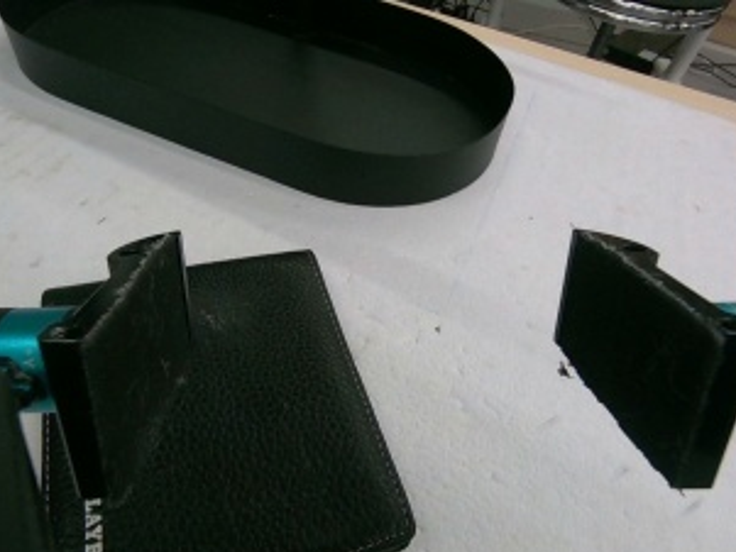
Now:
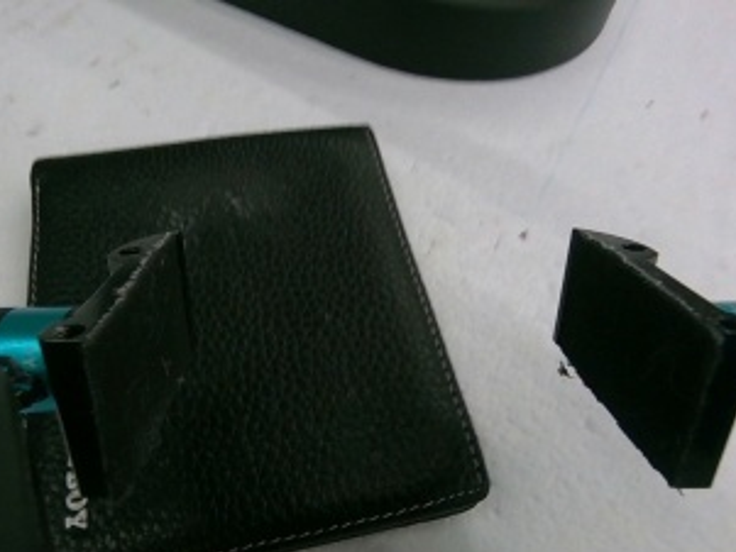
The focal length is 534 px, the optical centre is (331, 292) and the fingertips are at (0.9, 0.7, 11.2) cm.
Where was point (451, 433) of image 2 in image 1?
[384, 489]
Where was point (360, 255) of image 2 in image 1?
[309, 355]
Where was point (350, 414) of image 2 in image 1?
[307, 480]
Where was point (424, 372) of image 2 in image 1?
[362, 444]
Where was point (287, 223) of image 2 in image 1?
[251, 333]
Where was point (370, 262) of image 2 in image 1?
[317, 360]
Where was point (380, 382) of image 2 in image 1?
[329, 454]
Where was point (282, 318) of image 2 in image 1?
[251, 409]
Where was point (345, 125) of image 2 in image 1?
[293, 251]
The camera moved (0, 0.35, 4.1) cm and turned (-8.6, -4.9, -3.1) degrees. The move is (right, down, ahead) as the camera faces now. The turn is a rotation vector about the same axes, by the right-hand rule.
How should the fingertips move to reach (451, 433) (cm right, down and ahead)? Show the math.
Match in image 1: (384, 489)
Lens distortion: small
Corrected for the turn = (384, 489) rotated by (8.6, 4.9, 3.1) degrees = (419, 407)
Parallax in x = 419 - 451 = -32 px
Pixels from centre = 419 - 331 = 88 px
Depth = (focal length * move right - pixels from centre * move ahead) / parallax = (534 * 0 - 88 * 4.1) / (-32) = (0 - 360.8) / (-32) = -360.8 / (-32) = 11.3 cm
Right of the camera = (x - centre x) * depth / focal length = (451 - 331) * 11.3 / 534 = 2.5 cm
Down from the camera = (y - centre y) * depth / focal length = (433 - 292) * 11.3 / 534 = 3.0 cm
From the fingertips = (right, down, depth) - fingertips = (2.5, 3.0, 11.3) - (0.9, 0.7, 11.2) = (1.6, 2.3, 0.1) cm
If I closed now, would that point be between the fingertips? no
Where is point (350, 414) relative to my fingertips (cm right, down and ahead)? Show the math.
Match in image 1: (307, 480)
Lens distortion: small, but there's too little parallax to triangulate reliably
Depth ~ 12.1 cm
Right of the camera = (x - centre x) * depth / focal length = (350 - 331) * 12.1 / 534 = 0.4 cm
Down from the camera = (y - centre y) * depth / focal length = (414 - 292) * 12.1 / 534 = 2.8 cm
From the fingertips = (right, down, depth) - fingertips = (0.4, 2.8, 12.1) - (0.9, 0.7, 11.2) = (-0.5, 2.1, 0.9) cm
If I closed now, would that point be between the fingertips? no
